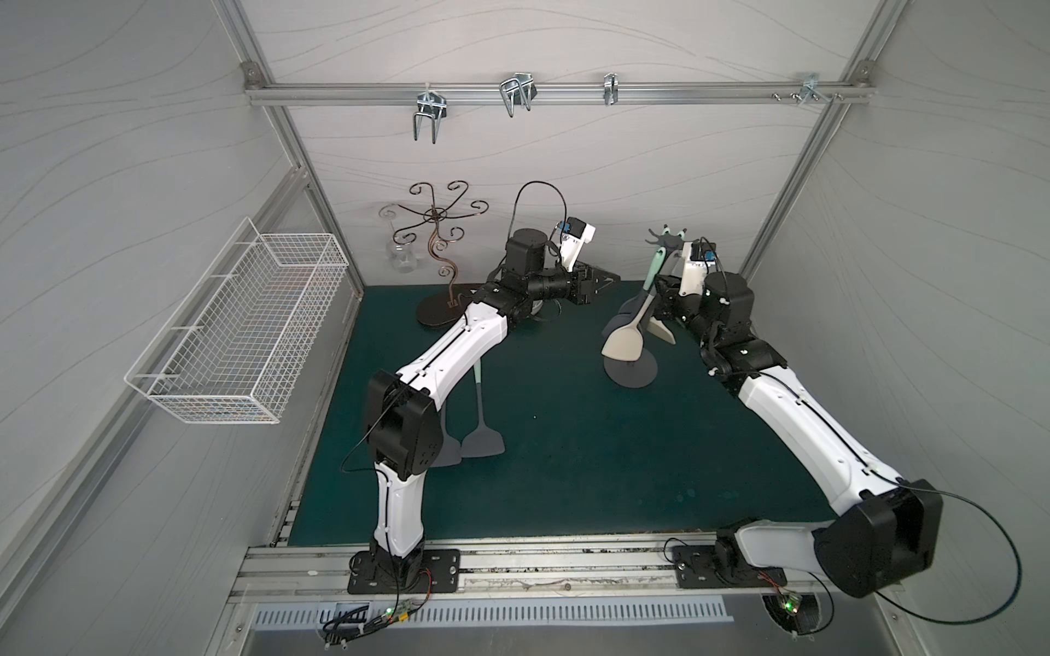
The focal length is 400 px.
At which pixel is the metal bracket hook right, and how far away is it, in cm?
(810, 83), 78.0 cm
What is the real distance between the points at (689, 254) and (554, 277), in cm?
22.9
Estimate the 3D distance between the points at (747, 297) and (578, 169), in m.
0.58
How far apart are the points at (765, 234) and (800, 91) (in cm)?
39.3
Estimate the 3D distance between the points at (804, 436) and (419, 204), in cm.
90.9
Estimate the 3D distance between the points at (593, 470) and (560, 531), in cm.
14.9
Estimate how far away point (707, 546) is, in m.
0.77
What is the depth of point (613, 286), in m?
0.74
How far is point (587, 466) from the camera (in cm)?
88.6
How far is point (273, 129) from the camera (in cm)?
86.5
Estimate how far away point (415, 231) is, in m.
0.89
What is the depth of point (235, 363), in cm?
67.5
